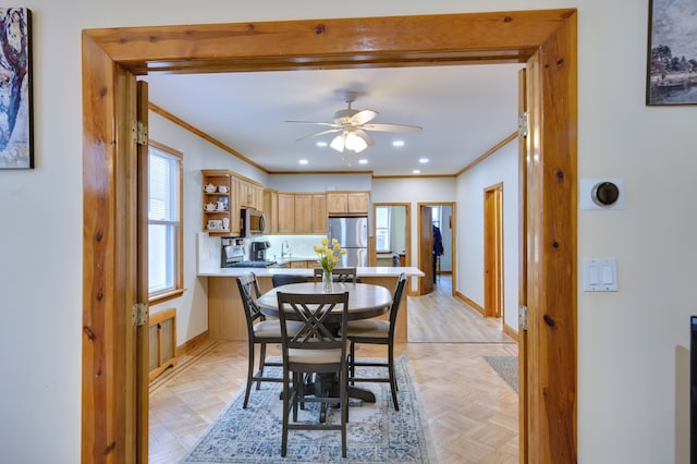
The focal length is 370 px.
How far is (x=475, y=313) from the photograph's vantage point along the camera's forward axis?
627 cm

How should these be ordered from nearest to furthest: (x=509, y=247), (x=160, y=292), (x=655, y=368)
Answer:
1. (x=655, y=368)
2. (x=160, y=292)
3. (x=509, y=247)

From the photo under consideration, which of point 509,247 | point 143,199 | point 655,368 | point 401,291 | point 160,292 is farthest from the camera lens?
point 509,247

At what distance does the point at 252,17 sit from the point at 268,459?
2.31 m

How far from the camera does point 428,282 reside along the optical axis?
8.35 meters

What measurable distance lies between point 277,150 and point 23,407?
14.8ft

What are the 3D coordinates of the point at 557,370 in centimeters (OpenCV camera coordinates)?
(71, 47, 127)

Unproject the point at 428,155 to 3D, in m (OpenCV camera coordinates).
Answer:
(1.25, -1.20, 5.82)

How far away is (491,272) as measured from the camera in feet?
19.7

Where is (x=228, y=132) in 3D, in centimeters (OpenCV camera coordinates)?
(-145, -120, 448)

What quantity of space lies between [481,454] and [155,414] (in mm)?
2316

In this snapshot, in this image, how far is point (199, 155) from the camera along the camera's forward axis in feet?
14.8

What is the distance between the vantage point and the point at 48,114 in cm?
142

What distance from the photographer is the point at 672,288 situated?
1.27 metres

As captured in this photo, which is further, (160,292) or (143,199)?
(160,292)

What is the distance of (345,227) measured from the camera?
7062 millimetres

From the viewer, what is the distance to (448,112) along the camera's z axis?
3754 millimetres

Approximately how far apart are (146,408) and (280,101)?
2676 millimetres

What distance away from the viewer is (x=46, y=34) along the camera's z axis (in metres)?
1.42

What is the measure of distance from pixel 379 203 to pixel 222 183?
3873mm

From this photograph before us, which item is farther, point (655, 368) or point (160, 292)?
point (160, 292)

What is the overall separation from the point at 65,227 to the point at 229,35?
946mm

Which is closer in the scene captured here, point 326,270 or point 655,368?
point 655,368
